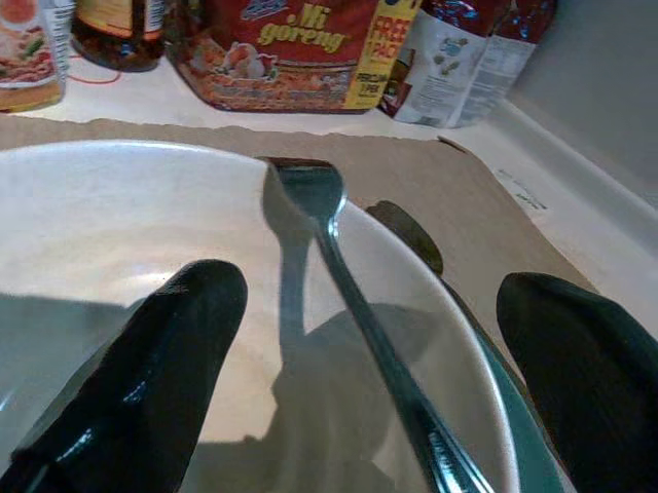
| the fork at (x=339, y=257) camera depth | 14.9 centimeters |
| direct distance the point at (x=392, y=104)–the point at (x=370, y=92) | 4.2 centimeters |
